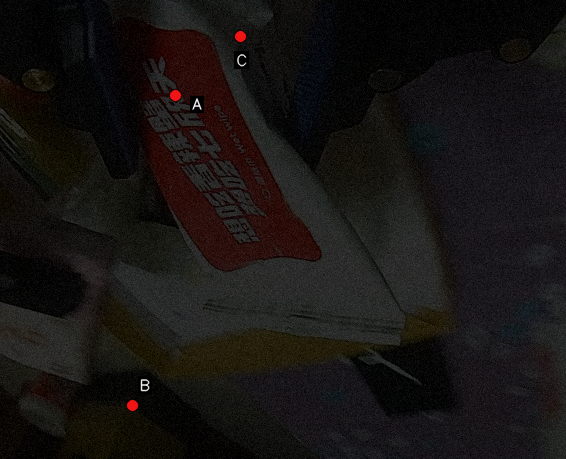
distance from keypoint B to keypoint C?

About 6.9 ft apart.

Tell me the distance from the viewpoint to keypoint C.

Roughly 0.3 ft from the viewpoint.

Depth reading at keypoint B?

Approximately 6.2 ft.

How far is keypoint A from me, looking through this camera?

Estimated at 0.3 ft.

